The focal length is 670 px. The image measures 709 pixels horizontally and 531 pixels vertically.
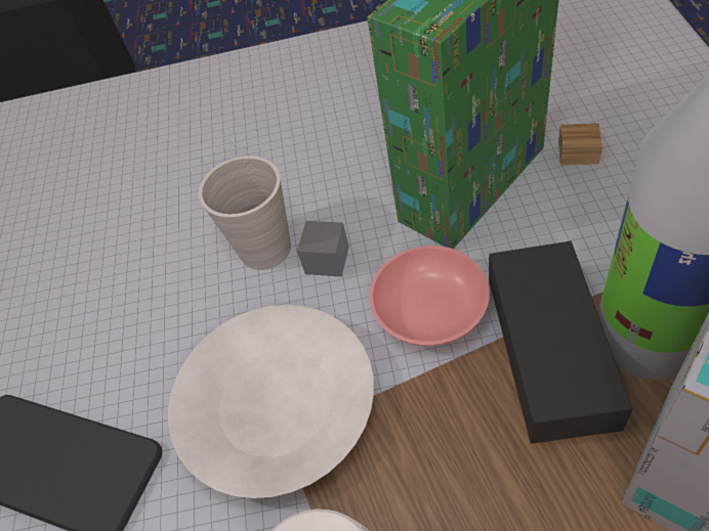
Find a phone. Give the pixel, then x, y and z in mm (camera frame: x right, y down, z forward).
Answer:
[56,468], at (-224, 153, 508)

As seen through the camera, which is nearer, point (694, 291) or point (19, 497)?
point (694, 291)

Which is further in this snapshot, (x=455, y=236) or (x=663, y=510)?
(x=455, y=236)

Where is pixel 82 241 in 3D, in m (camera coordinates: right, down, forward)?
(-0.266, -0.023, 0.658)

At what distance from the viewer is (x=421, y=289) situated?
56.1cm

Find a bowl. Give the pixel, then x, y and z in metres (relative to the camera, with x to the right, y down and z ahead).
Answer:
[429, 296], at (0.063, 0.026, 0.555)

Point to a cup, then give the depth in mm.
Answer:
(243,193), 595 mm

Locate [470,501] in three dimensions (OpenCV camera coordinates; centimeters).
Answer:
(7.9, 16.0, 45.3)

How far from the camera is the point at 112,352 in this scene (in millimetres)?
574

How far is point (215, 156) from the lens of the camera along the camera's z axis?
0.705 m

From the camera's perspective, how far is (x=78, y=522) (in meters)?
0.480

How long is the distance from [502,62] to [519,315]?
0.614 feet

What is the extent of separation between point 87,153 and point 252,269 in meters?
0.272

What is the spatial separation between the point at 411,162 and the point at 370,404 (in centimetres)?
19.1

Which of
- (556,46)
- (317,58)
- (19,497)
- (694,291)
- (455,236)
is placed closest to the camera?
(694,291)

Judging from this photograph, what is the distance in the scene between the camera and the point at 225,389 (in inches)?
20.80

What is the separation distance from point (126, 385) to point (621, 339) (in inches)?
15.21

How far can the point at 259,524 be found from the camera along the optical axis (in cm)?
46.8

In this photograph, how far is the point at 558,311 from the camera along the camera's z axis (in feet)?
1.599

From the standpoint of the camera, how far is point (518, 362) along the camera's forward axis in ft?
1.535
